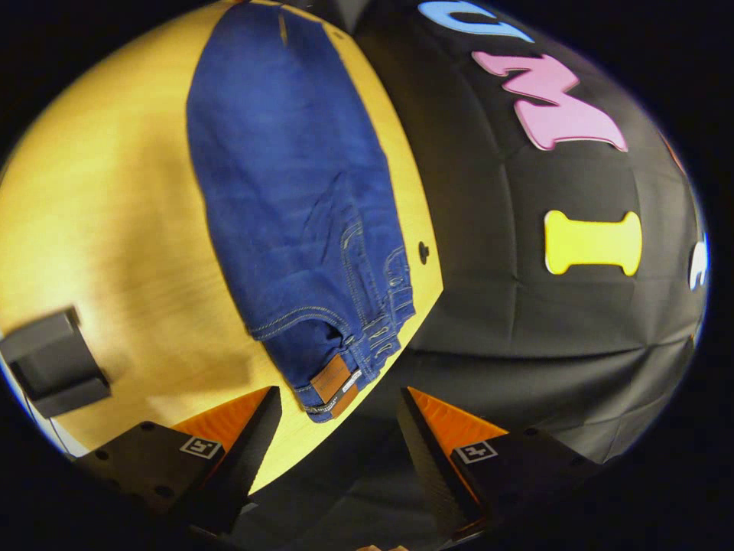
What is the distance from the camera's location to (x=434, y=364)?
29.46 inches

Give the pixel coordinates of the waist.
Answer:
(347,360)

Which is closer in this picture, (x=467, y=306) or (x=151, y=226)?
(x=151, y=226)

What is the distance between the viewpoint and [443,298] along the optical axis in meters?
0.721

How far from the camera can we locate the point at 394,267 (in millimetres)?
395

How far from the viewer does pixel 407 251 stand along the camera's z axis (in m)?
0.482

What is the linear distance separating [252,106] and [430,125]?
20.83 inches

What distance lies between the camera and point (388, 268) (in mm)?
374

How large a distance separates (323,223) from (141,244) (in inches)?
6.62

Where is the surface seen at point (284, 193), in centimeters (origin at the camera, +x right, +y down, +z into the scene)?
(-7.1, -8.3, 19.8)

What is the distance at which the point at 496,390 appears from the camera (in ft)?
1.933

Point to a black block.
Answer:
(53, 363)

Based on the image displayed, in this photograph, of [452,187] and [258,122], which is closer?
[258,122]

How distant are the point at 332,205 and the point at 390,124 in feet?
1.335

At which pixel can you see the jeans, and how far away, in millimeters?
(286, 176), 199 millimeters

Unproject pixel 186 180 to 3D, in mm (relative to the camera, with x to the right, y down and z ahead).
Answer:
(-120, -76, 122)

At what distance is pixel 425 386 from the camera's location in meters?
0.676

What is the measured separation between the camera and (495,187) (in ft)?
1.669

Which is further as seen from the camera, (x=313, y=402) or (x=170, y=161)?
(x=313, y=402)

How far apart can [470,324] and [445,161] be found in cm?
53.8
